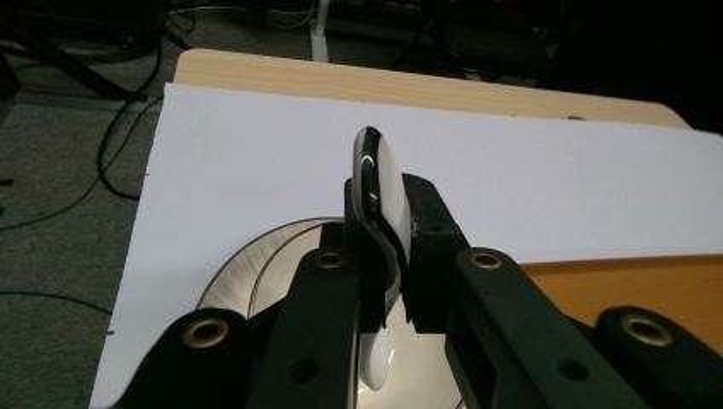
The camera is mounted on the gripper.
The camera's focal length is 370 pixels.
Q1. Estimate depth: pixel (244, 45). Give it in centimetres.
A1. about 154.1 centimetres

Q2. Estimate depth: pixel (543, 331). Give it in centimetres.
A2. about 5.6 centimetres

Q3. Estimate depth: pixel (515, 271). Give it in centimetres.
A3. about 7.2 centimetres

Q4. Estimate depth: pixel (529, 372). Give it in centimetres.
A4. about 4.9 centimetres

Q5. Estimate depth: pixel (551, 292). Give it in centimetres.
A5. about 30.5 centimetres

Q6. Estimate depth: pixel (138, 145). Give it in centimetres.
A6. about 109.2 centimetres

